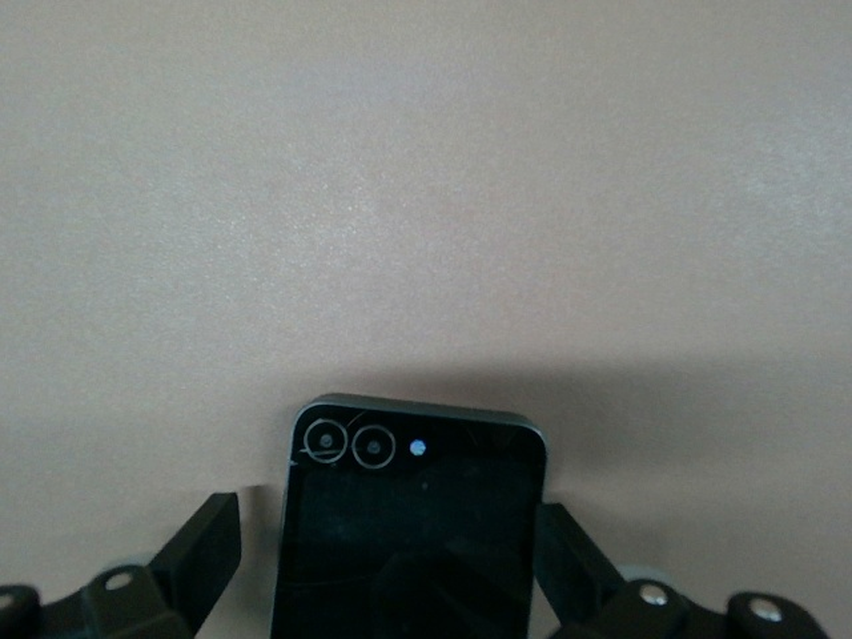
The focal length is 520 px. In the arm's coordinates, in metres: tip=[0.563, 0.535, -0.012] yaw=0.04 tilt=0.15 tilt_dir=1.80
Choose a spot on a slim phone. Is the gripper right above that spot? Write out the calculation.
Slim phone: pixel (413, 499)
Where the gripper would land: (395, 509)
Offset right in the image ≈ 0.006 m
Offset up in the image ≈ 0.010 m
Image right, in the arm's axes = (cos(yaw), sin(yaw)) = (cos(0.04), sin(0.04)) = (0.999, 0.040)
Image up, in the arm's axes = (-sin(yaw), cos(yaw)) = (-0.040, 0.999)
Move = offset right · image right + offset up · image up = 0.006 · (0.999, 0.040) + 0.010 · (-0.040, 0.999) = (0.006, 0.010) m
New position = tip + move = (0.563, 0.535) + (0.006, 0.010) = (0.569, 0.545) m
Length of the move = √(0.006² + 0.010²) = 0.012 m
Lined up (within 0.02 m)? 0.012 < 0.02, so yes
